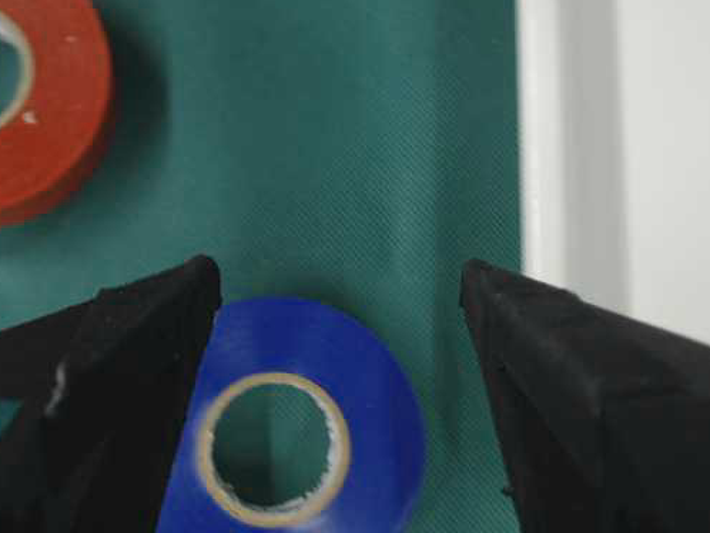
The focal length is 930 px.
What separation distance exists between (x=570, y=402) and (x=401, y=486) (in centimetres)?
12.8

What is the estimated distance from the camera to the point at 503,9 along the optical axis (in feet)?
0.878

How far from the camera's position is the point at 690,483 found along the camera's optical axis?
79 mm

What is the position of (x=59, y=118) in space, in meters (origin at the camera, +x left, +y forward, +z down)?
(0.074, 0.231, -0.037)

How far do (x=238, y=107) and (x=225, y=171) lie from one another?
19mm

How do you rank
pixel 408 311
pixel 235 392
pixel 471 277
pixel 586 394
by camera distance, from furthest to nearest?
pixel 408 311, pixel 235 392, pixel 471 277, pixel 586 394

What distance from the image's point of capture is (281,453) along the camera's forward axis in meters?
0.243

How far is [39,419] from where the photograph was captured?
86mm

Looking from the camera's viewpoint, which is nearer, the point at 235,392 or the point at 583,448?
the point at 583,448

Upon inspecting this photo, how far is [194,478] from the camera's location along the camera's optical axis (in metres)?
0.223

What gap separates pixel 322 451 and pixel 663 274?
0.107 metres

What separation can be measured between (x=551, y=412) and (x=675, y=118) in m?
0.177

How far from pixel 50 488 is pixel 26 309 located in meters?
0.161

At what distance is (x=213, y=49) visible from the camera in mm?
257

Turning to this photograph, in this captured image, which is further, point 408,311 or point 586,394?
point 408,311

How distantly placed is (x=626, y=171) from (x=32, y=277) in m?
0.166

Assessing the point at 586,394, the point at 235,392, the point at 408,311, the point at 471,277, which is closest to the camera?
the point at 586,394

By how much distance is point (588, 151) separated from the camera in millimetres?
263

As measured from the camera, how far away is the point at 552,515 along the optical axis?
119 millimetres

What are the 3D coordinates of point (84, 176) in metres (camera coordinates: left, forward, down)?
(0.071, 0.242, -0.024)

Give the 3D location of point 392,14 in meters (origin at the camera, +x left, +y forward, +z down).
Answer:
(-0.011, 0.264, -0.072)

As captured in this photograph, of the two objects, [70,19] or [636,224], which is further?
[636,224]

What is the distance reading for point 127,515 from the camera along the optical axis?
11.8 cm
